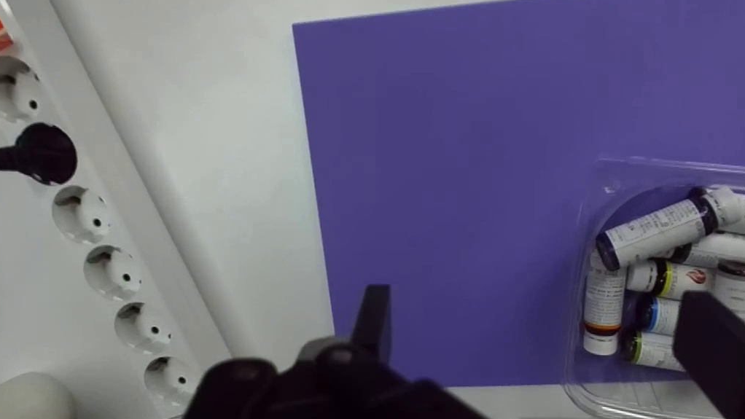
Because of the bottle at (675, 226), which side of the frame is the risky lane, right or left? Right.
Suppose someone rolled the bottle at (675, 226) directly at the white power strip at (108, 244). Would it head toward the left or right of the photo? Left.
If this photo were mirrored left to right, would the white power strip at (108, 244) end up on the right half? Yes.
